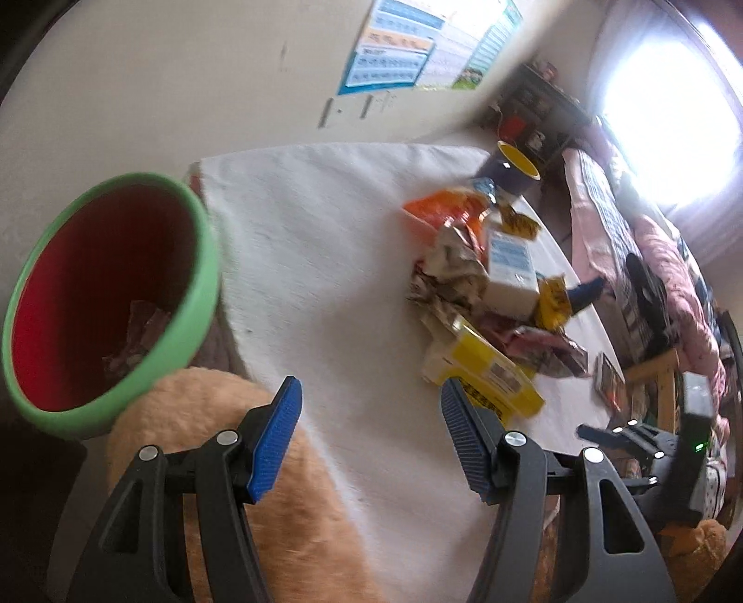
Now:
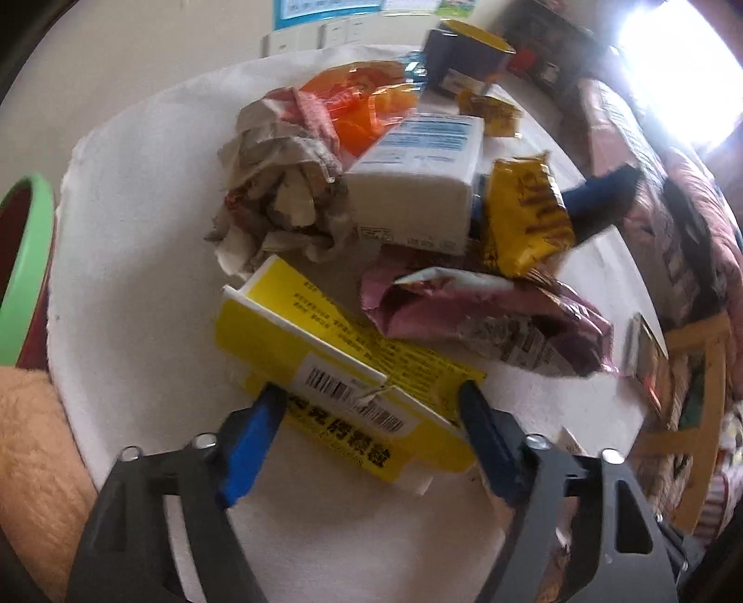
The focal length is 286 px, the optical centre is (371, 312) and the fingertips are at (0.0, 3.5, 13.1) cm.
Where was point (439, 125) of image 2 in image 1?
[511, 247]
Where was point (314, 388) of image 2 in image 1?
[492, 372]
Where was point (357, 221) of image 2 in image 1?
[486, 302]
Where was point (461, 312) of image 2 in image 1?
[526, 346]
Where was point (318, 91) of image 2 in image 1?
[442, 206]
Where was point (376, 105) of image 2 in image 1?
[477, 226]
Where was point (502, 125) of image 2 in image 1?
[527, 234]
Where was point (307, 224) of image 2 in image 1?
[472, 302]
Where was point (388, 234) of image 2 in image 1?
[496, 309]
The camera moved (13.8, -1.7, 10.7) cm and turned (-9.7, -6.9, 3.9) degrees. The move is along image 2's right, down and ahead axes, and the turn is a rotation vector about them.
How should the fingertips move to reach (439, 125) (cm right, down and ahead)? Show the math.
In image 1: (511, 247)
Lens distortion: too large to triangulate
Depth by eye ≈ 13.3 cm
Right of the camera ≈ 3.9 cm
Down from the camera ≈ -10.6 cm
Offset = (right, down, depth) − fingertips = (3.9, -10.6, 13.3) − (0.0, 3.5, 13.1) = (3.9, -14.1, 0.2) cm
Between the fingers? no
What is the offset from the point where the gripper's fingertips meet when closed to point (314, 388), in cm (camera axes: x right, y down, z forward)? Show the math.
In image 1: (492, 372)
Lens distortion: too large to triangulate
Depth by eye ≈ 9.4 cm
Right of the camera ≈ -2.0 cm
Down from the camera ≈ 2.6 cm
Offset = (right, down, depth) − fingertips = (-2.0, 2.6, 9.4) − (0.0, 3.5, 13.1) = (-2.0, -0.9, -3.7) cm
Between the fingers? maybe
